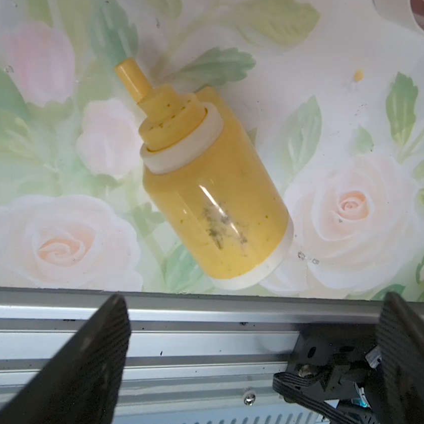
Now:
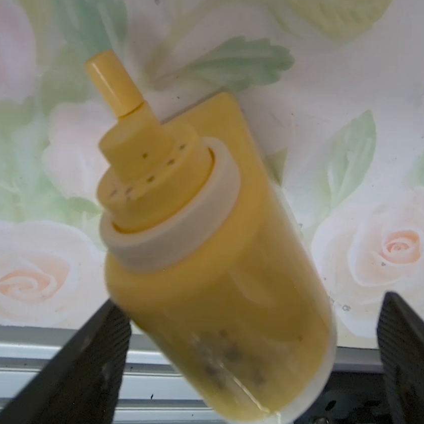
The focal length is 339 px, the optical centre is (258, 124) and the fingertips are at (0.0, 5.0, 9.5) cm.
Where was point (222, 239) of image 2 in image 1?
[215, 149]
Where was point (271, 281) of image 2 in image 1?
[246, 176]
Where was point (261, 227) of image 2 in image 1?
[238, 145]
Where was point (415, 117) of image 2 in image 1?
[348, 100]
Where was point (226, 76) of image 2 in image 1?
[208, 76]
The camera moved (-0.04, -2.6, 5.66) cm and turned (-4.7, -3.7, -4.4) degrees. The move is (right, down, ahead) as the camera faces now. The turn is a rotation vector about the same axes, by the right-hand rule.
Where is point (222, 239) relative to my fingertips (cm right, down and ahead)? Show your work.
In image 1: (215, 149)
Lens distortion: small
Corrected for the turn = (215, 149) rotated by (4.7, 3.7, 4.4) degrees = (236, 119)
Parallax in y = 119 - 239 = -120 px
Pixels from centre = 119 - 124 = -5 px
Depth = (focal length * move down - pixels from centre * move ahead) / parallax = (339 * (-2.6) - (-5) * 5.66) / (-120) = (-881.4 - (-28.3)) / (-120) = -853.1 / (-120) = 7.1 cm
Right of the camera = (x - centre x) * depth / focal length = (222 - 258) * 7.1 / 339 = -0.8 cm
Down from the camera = (y - centre y) * depth / focal length = (239 - 124) * 7.1 / 339 = 2.4 cm
From the fingertips = (right, down, depth) - fingertips = (-0.8, 2.4, 7.1) - (0.0, 5.0, 9.5) = (-0.8, -2.6, -2.4) cm
Between the fingers? no
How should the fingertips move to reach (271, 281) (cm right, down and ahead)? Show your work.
In image 1: (246, 176)
Lens distortion: small
Corrected for the turn = (246, 176) rotated by (4.7, 3.7, 4.4) degrees = (265, 148)
Parallax in y = 148 - 281 = -133 px
Pixels from centre = 148 - 124 = 24 px
Depth = (focal length * move down - pixels from centre * move ahead) / parallax = (339 * (-2.6) - 24 * 5.66) / (-133) = (-881.4 - 135.84) / (-133) = -1017.24 / (-133) = 7.6 cm
Right of the camera ≈ 0.3 cm
Down from the camera ≈ 3.3 cm
From the fingertips = (right, down, depth) - fingertips = (0.3, 3.3, 7.6) - (0.0, 5.0, 9.5) = (0.3, -1.7, -1.9) cm
Between the fingers? no
